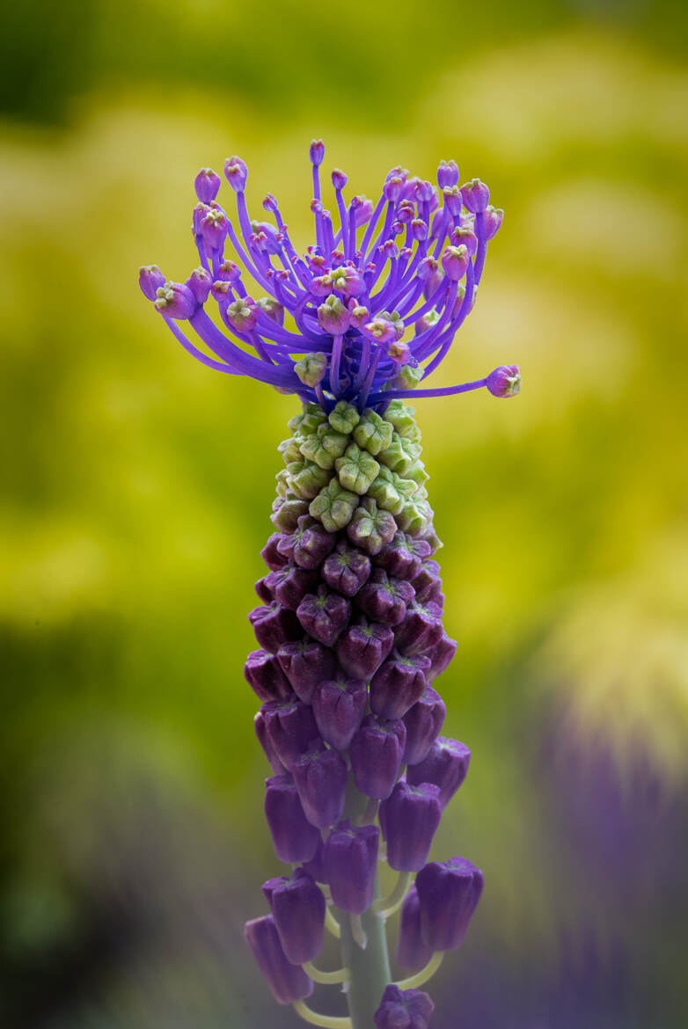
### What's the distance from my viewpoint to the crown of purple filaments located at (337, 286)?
109 mm.

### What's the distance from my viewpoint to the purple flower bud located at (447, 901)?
121 mm.

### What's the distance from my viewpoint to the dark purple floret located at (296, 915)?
119 mm.

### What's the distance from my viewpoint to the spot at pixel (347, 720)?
115 mm.

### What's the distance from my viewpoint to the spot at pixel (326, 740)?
118 mm.

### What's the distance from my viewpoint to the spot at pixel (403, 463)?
116 mm.

